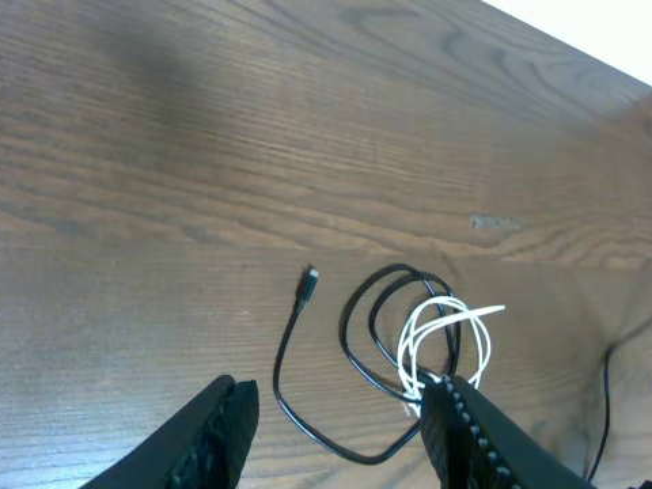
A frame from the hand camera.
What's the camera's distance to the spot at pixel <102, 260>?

~30.0 cm

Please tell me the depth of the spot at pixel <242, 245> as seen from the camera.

~35.0 cm

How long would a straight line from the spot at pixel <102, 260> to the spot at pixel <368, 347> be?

~22.3 cm

